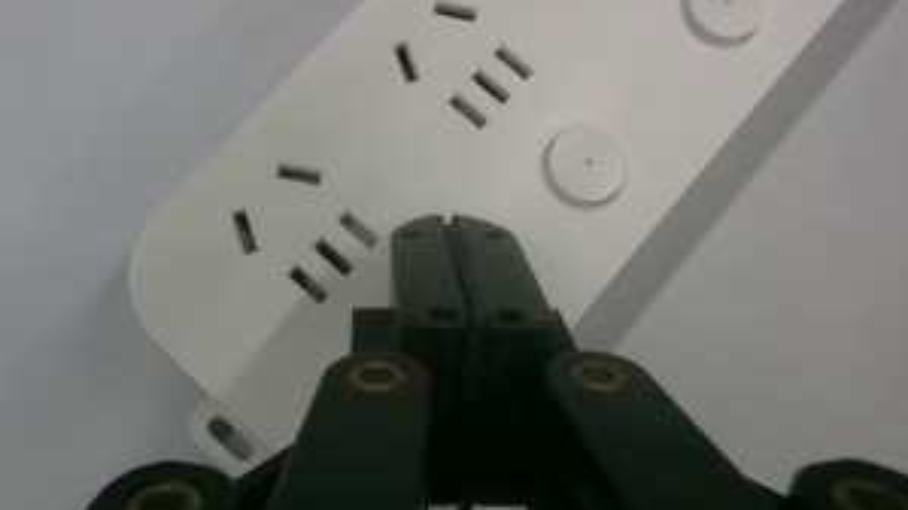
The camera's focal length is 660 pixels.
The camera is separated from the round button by five inches.
